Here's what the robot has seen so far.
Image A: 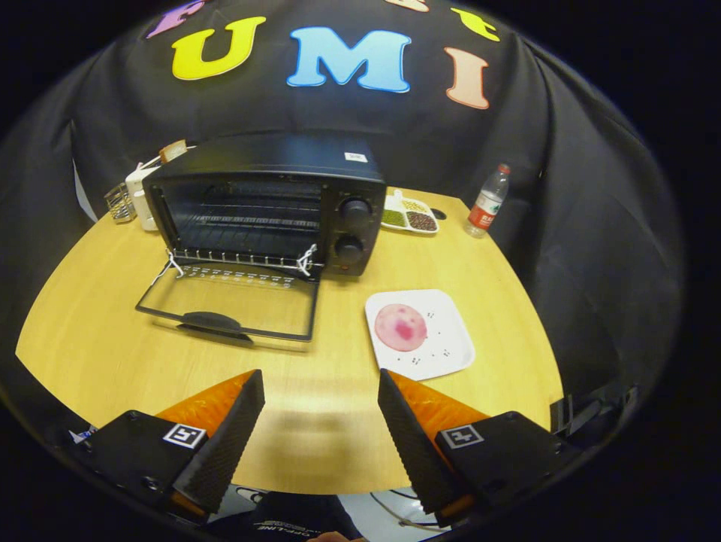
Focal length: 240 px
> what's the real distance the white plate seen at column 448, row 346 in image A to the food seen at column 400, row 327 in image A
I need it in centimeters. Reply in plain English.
Approximately 8.0 centimeters.
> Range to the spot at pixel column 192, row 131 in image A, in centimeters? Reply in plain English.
46.9 centimeters or so.
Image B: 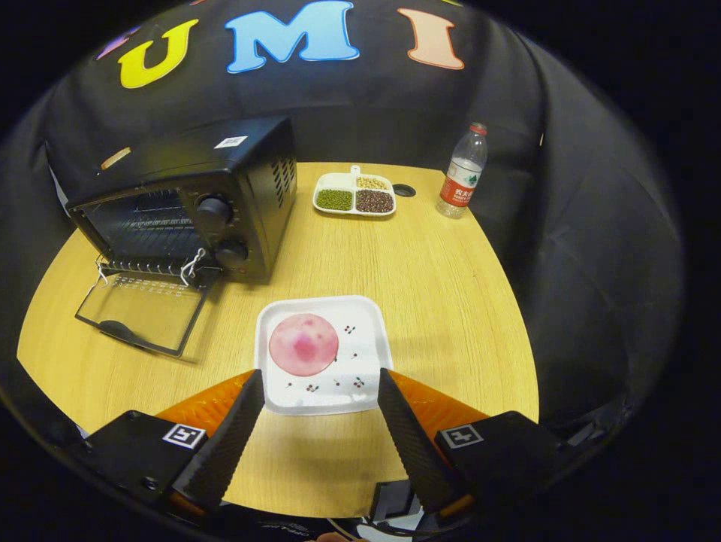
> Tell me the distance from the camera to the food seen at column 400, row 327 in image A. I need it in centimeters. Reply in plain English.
Close to 33.2 centimeters.
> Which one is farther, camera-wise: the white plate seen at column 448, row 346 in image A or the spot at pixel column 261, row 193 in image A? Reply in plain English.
My answer is the spot at pixel column 261, row 193 in image A.
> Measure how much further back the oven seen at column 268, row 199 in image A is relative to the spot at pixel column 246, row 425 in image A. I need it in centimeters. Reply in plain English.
Roughly 36.9 centimeters.
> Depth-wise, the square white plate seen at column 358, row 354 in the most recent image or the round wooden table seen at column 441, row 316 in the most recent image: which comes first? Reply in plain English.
The square white plate.
